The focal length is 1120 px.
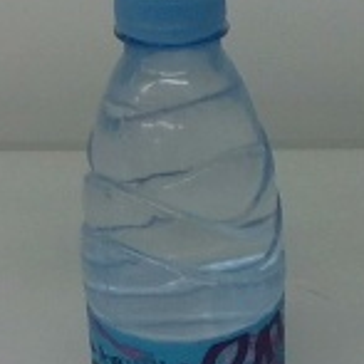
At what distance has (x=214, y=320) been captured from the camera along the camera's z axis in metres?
0.33

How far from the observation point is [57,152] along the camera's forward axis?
0.59 m

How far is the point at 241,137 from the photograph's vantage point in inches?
12.38

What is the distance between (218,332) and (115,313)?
0.03 metres

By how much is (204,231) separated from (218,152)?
2.3 centimetres

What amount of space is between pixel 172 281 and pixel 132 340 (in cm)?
2.4

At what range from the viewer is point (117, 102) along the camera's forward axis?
311mm

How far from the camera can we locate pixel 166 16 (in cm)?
29.5

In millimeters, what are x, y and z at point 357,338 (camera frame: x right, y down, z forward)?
(69, 61, 435)

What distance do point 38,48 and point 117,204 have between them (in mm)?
311

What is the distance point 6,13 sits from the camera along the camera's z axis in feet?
1.98

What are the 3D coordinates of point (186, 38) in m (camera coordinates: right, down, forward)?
(0.001, -0.038, 0.296)

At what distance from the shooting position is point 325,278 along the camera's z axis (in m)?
0.47

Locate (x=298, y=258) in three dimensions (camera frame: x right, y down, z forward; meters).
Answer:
(0.051, 0.034, 0.486)

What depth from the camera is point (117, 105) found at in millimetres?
311

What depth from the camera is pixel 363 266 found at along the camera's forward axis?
482mm
